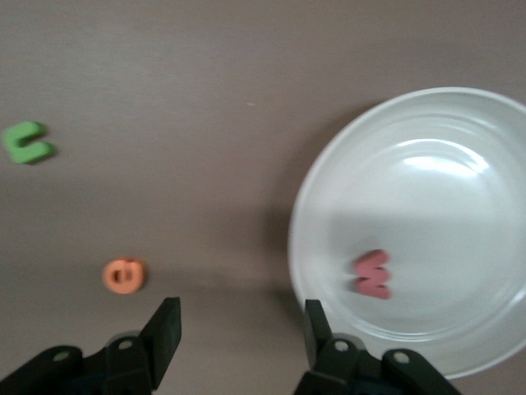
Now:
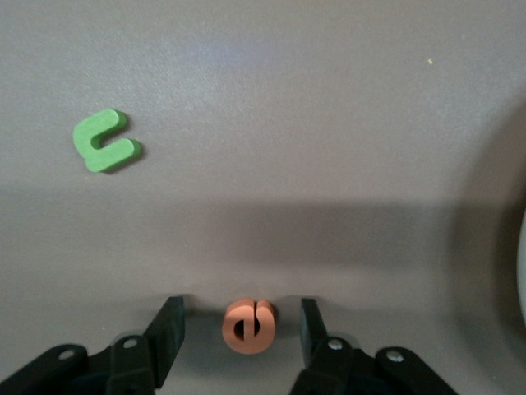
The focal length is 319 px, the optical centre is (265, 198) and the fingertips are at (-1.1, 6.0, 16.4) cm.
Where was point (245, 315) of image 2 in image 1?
[119, 266]
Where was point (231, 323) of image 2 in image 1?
[109, 271]
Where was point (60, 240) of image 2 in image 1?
out of view
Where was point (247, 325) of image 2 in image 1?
[121, 273]
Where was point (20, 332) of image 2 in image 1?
out of view
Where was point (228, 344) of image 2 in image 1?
[107, 285]
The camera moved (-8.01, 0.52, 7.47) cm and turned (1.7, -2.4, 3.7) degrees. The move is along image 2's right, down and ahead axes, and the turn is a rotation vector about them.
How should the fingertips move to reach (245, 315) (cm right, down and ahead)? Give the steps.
In image 1: (119, 266)
Lens distortion: small
With the camera's turn undone = (119, 266) rotated by (-1.7, 2.4, -3.7) degrees = (139, 283)
Shift in x = 139 - 245 = -106 px
Pixels from centre = 139 - 265 = -126 px
Depth = (focal length * move right - pixels from centre * move ahead) / shift = (319 * (-8.01) - (-126) * 7.47) / (-106) = (-2555.19 - (-941.22)) / (-106) = -1613.97 / (-106) = 15.2 cm
Right of the camera = (x - centre x) * depth / focal length = (245 - 265) * 15.2 / 319 = -1.0 cm
Down from the camera = (y - centre y) * depth / focal length = (315 - 198) * 15.2 / 319 = 5.6 cm
From the fingertips = (right, down, depth) - fingertips = (-1.0, 5.6, 15.2) - (-1.1, 6.0, 16.4) = (0.1, -0.4, -1.2) cm
Between the fingers? yes
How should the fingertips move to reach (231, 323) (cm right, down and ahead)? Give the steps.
In image 1: (109, 271)
Lens distortion: small
With the camera's turn undone = (109, 271) rotated by (-1.7, 2.4, -3.7) degrees = (129, 289)
Shift in x = 129 - 231 = -102 px
Pixels from centre = 129 - 265 = -136 px
Depth = (focal length * move right - pixels from centre * move ahead) / shift = (319 * (-8.01) - (-136) * 7.47) / (-102) = (-2555.19 - (-1015.92)) / (-102) = -1539.27 / (-102) = 15.1 cm
Right of the camera = (x - centre x) * depth / focal length = (231 - 265) * 15.1 / 319 = -1.6 cm
Down from the camera = (y - centre y) * depth / focal length = (323 - 198) * 15.1 / 319 = 5.9 cm
From the fingertips = (right, down, depth) - fingertips = (-1.6, 5.9, 15.1) - (-1.1, 6.0, 16.4) = (-0.5, -0.1, -1.3) cm
Between the fingers? yes
